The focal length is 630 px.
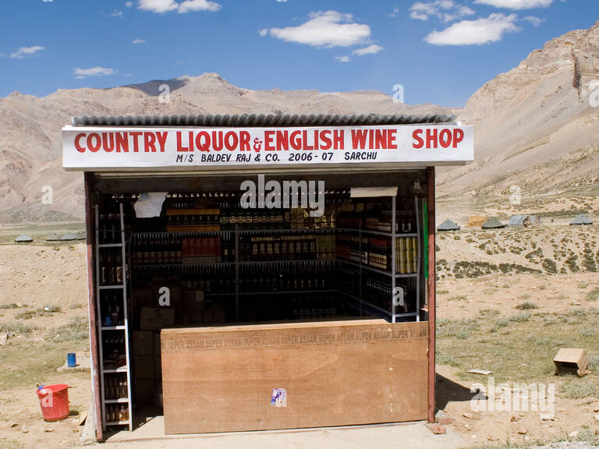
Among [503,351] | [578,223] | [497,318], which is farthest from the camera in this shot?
[578,223]

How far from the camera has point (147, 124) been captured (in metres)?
10.4

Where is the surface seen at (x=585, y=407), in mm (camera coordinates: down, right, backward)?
(3461, 5404, -12057)

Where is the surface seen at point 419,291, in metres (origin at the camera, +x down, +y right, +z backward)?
(1.26, 2.24, -11.87)

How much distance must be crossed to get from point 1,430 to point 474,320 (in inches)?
625

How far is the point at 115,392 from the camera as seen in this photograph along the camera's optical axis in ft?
37.1

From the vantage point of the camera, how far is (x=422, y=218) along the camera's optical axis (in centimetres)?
1176

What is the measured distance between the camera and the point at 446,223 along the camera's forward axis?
50.9 m

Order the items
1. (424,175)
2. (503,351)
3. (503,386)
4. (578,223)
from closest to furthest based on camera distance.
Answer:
(424,175) < (503,386) < (503,351) < (578,223)

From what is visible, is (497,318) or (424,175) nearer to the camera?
(424,175)

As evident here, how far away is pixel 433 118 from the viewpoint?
36.1 ft

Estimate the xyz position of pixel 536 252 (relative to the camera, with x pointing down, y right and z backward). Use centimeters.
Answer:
(164, 1364, -3678)

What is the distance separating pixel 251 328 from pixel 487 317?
14.3 meters

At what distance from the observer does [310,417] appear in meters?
11.2

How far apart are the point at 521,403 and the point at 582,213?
5004 centimetres

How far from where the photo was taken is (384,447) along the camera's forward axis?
1040 centimetres

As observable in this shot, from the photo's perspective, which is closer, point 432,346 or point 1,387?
point 432,346

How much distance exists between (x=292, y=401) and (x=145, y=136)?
5206 mm

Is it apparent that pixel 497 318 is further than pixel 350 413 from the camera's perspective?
Yes

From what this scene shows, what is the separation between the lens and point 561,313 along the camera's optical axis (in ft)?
74.2

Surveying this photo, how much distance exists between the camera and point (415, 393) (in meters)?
11.5

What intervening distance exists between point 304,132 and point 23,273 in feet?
91.9

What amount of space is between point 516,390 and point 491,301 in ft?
44.3
